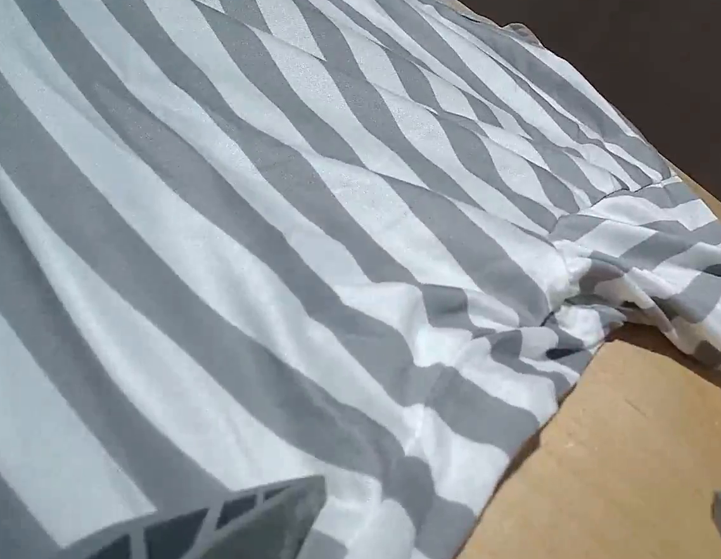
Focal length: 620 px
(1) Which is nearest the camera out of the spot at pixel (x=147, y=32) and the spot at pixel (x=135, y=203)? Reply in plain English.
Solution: It's the spot at pixel (x=135, y=203).
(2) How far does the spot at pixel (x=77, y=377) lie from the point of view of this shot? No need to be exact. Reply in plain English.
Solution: The depth is 0.12 m.
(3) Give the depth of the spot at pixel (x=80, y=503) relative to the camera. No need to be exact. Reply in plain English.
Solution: 0.11 m.
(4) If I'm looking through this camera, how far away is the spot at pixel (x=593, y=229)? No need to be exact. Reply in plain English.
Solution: Somewhere near 0.24 m.
